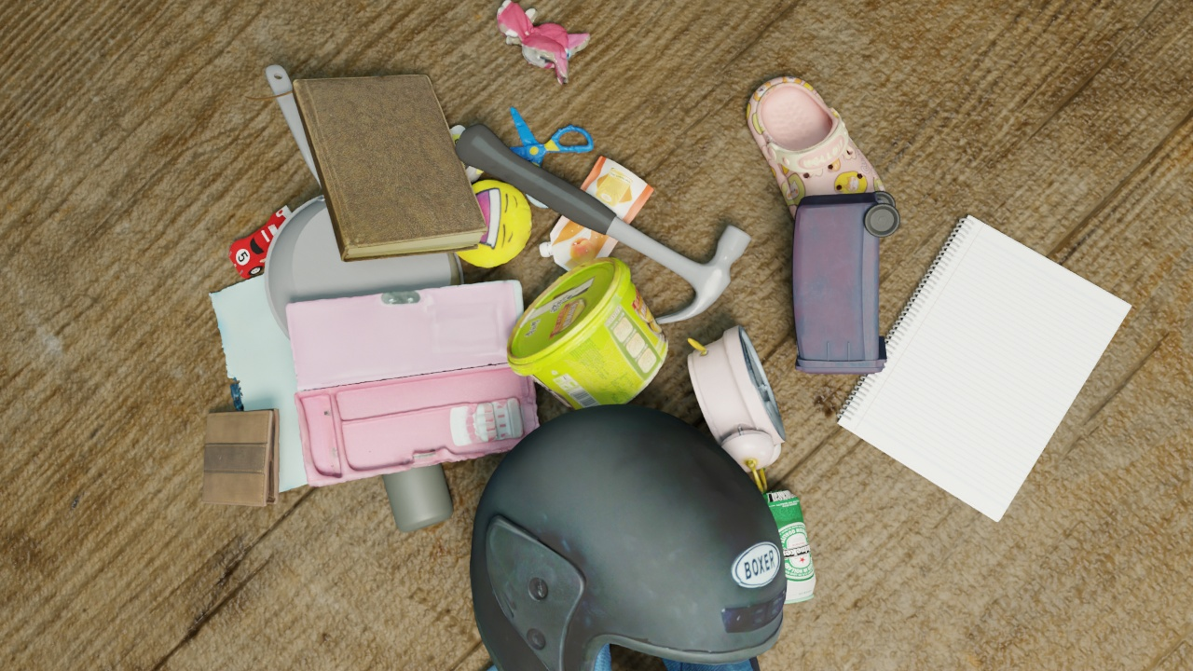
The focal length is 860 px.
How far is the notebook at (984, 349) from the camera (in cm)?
83.3
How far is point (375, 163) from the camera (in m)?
0.845
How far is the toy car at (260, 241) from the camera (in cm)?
94.7
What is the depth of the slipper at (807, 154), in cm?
84.9
